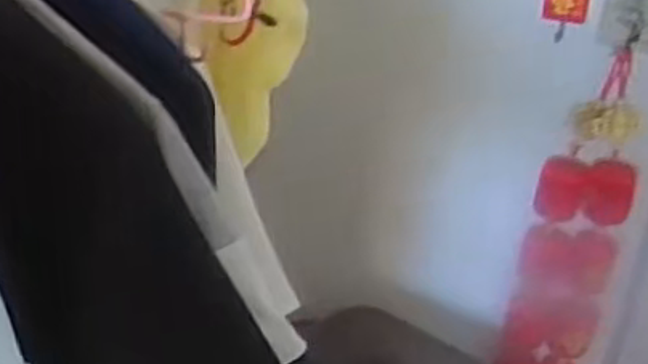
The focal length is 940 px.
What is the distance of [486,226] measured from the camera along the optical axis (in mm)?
1169

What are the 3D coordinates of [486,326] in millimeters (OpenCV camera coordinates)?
(203, 182, 1212)

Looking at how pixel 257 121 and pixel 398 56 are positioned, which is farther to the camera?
pixel 398 56

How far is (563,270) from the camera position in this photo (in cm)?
114.6

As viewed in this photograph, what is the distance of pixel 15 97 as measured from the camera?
50.7 cm

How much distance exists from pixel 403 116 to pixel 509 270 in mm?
227

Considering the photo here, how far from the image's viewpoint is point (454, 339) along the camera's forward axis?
125.4 centimetres

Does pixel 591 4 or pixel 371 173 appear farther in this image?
pixel 371 173

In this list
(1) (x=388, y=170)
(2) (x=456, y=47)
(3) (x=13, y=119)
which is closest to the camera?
(3) (x=13, y=119)

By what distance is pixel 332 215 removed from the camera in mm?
1315

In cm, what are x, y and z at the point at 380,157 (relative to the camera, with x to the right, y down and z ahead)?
(7.2, -3.0, 123.8)

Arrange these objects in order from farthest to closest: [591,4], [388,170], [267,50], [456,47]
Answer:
1. [388,170]
2. [456,47]
3. [591,4]
4. [267,50]

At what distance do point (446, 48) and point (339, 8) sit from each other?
15.5 centimetres

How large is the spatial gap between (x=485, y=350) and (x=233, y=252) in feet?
2.50

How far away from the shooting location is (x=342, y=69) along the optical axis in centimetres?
122.6

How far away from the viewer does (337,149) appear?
1274 mm

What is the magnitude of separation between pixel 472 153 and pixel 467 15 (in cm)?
16.3

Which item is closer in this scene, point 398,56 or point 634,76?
point 634,76

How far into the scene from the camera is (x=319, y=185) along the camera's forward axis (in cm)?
130.8

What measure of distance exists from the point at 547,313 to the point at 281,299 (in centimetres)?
65.0

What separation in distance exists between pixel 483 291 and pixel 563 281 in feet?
0.32

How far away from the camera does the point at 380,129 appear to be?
1223mm

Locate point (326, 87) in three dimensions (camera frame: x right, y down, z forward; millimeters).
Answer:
(2, -123, 1248)
